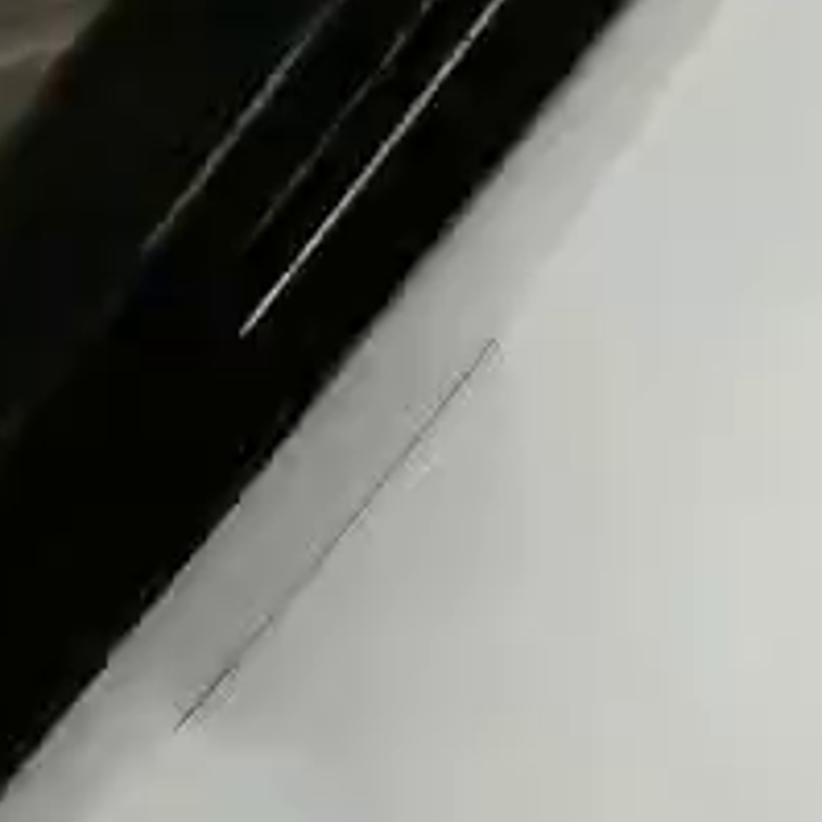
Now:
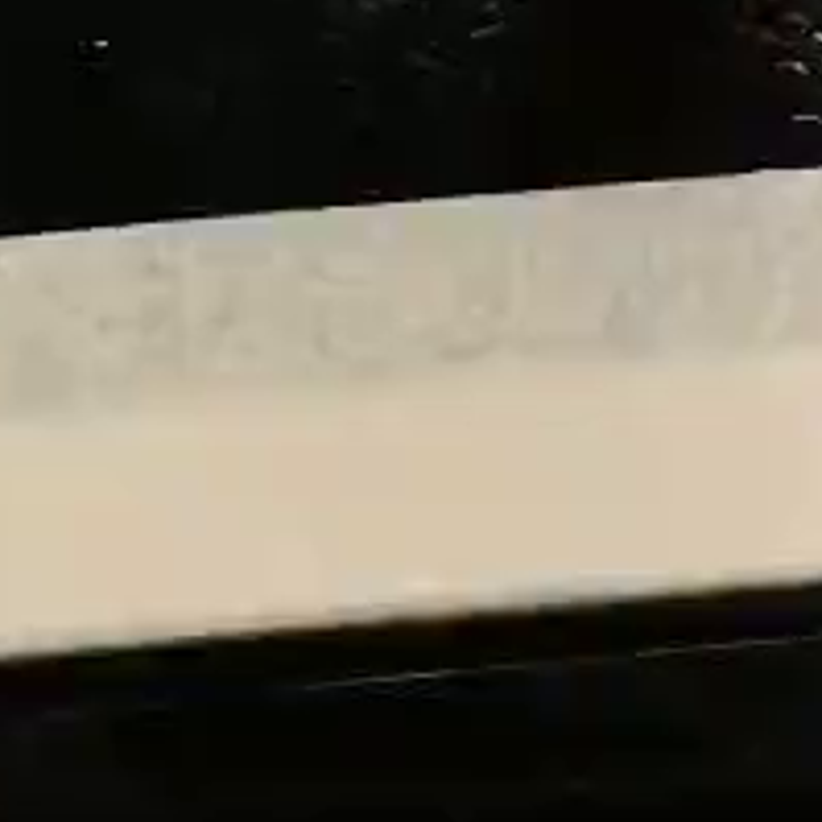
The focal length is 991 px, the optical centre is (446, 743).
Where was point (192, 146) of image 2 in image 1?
out of view
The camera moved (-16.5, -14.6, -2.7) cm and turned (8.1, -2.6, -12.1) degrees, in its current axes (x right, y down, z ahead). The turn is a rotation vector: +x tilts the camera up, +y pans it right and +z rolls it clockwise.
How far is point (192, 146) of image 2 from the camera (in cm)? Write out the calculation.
In image 1: out of view, so can't triangulate
Depth ≈ 12.2 cm
